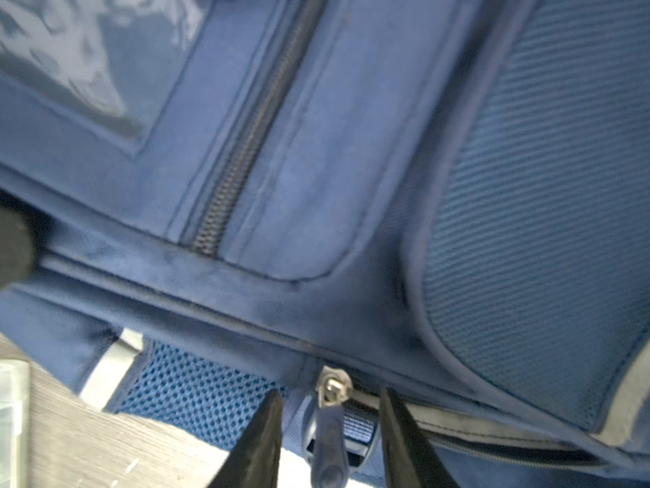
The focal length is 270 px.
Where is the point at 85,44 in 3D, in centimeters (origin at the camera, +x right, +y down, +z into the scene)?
(-6.6, -5.2, 7.8)

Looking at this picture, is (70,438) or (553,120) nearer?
(553,120)

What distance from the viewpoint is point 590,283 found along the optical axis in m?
0.078

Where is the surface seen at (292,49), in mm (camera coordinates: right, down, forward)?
(-8, -46, 70)

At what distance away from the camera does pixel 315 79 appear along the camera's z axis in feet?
0.231

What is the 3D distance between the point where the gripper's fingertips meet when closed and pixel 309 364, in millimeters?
13

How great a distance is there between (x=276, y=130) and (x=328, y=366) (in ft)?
0.243

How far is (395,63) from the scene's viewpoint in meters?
0.069

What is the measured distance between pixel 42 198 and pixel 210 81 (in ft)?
0.183

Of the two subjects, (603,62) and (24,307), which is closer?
(603,62)

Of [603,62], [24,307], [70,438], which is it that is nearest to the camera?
[603,62]

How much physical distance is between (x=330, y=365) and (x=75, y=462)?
0.708ft

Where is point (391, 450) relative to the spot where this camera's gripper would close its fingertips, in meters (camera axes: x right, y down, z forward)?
(0.017, 0.005, -0.016)

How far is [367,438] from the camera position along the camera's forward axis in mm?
103

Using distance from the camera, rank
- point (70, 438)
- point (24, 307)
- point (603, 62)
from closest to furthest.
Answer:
1. point (603, 62)
2. point (24, 307)
3. point (70, 438)

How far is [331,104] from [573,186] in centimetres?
6.8

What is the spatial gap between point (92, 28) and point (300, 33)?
0.059 metres

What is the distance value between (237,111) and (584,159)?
0.092 m

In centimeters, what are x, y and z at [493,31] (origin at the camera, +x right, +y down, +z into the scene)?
(3.9, -4.6, 6.2)

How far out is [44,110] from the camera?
0.258 feet

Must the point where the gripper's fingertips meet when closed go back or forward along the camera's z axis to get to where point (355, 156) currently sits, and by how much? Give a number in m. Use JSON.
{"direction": "back", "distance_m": 0.021}

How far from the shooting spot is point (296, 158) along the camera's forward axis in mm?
74

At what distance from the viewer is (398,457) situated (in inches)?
2.84

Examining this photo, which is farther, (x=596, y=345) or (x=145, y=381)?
(x=145, y=381)

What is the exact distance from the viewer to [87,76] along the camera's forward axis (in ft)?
0.257

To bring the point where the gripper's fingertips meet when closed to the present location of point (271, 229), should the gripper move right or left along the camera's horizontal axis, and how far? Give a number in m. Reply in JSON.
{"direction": "left", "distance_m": 0.017}

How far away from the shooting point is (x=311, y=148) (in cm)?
7.3
